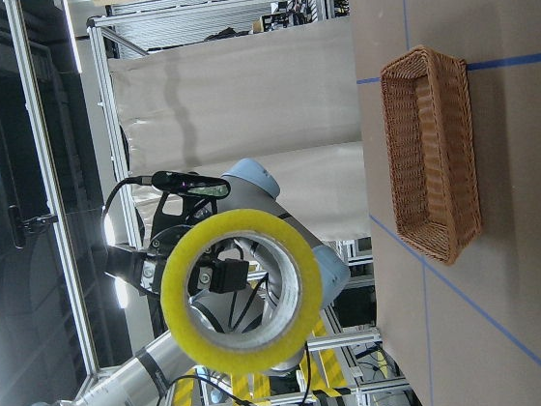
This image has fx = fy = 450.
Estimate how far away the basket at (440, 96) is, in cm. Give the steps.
True size ≈ 33.5 cm
Edges: (420, 46), (441, 261)
Size in the image = √((441 - 420)² + (261 - 46)²) = 216 px
Distance from the camera = focal length · true size / size in the image = 450 · 33.5 / 216 = 69.8 cm
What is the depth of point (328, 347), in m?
1.391
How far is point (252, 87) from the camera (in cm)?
184.1
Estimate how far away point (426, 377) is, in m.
1.026
